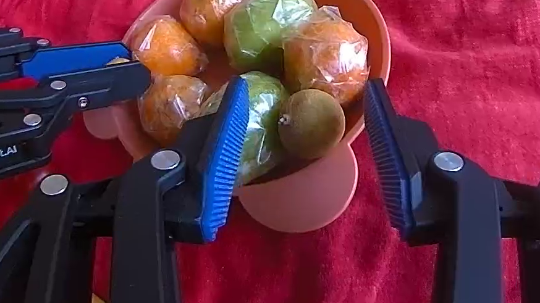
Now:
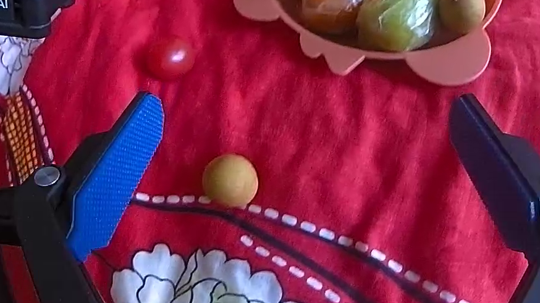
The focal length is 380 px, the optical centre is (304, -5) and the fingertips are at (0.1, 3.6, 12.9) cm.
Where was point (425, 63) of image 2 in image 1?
[261, 204]
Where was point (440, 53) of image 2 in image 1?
[282, 189]
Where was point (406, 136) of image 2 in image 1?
[248, 289]
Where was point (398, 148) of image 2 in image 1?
[240, 302]
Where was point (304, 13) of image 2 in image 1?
[144, 128]
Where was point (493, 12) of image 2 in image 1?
[363, 117]
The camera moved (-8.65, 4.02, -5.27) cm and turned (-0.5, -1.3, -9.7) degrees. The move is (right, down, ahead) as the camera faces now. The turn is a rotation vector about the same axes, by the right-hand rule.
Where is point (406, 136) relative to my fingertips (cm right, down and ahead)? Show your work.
Match in image 1: (248, 289)
Lens distortion: too large to triangulate
Depth ≈ 16.6 cm
Right of the camera ≈ 4.8 cm
Down from the camera ≈ 6.6 cm
From the fingertips = (right, down, depth) - fingertips = (4.8, 6.6, 16.6) - (0.1, 3.6, 12.9) = (4.7, 3.0, 3.7) cm
Between the fingers? no
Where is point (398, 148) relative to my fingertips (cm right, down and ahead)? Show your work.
Match in image 1: (240, 302)
Lens distortion: too large to triangulate
Depth ≈ 16.3 cm
Right of the camera ≈ 4.4 cm
Down from the camera ≈ 7.1 cm
From the fingertips = (right, down, depth) - fingertips = (4.4, 7.1, 16.3) - (0.1, 3.6, 12.9) = (4.3, 3.5, 3.4) cm
Between the fingers? no
